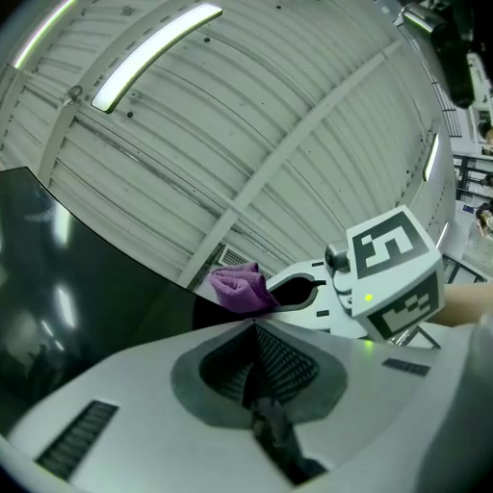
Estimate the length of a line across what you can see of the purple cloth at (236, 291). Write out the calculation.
Actual size ≈ 5.3 cm
Edge pixels: (218, 301), (264, 278)
Size in the image = √((264 − 218)² + (301 − 278)²) = 51 px
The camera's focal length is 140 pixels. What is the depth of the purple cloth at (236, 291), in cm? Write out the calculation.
Distance = focal length × actual size ÷ size in the image = 140 × 5.3 ÷ 51 = 14.5 cm
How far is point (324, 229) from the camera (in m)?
1.539
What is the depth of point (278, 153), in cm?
96.0
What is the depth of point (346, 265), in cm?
11.6
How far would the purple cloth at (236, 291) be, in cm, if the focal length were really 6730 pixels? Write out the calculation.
Distance = focal length × actual size ÷ size in the image = 6730 × 5.3 ÷ 51 = 699.4 cm
